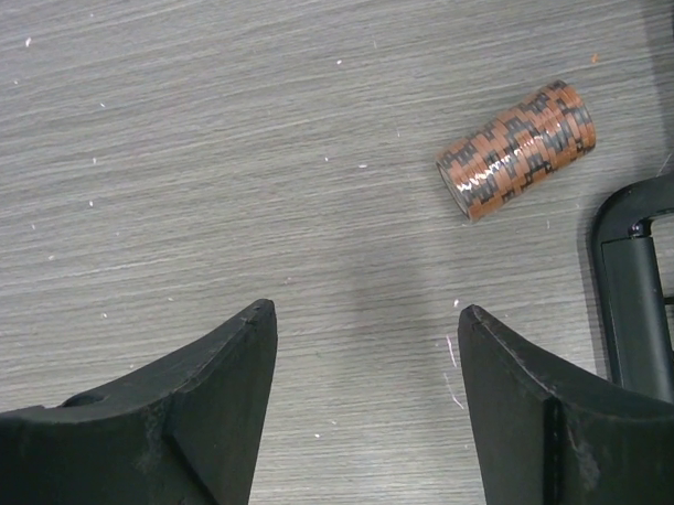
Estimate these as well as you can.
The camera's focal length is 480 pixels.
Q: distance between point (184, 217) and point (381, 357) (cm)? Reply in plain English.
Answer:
That's roughly 14.2 centimeters.
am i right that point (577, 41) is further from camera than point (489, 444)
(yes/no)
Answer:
yes
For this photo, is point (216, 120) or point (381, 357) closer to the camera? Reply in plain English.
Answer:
Point (381, 357) is nearer the lens.
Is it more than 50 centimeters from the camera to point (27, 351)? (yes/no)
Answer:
no
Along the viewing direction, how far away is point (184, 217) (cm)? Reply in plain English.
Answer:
About 29.2 centimeters.
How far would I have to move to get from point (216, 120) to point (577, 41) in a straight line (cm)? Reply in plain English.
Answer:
~20.9 centimeters
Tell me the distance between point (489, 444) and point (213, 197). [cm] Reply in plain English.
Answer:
They're about 22.4 centimeters apart.
